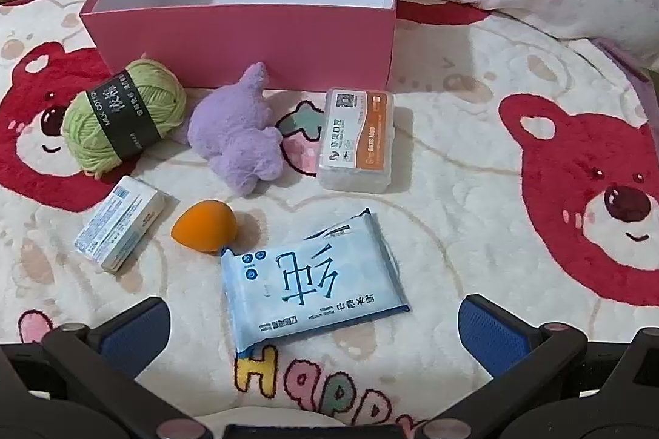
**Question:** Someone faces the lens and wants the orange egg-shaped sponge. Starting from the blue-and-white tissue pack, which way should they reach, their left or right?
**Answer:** right

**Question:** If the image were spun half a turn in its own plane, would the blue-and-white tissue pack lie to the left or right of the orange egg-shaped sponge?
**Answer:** left

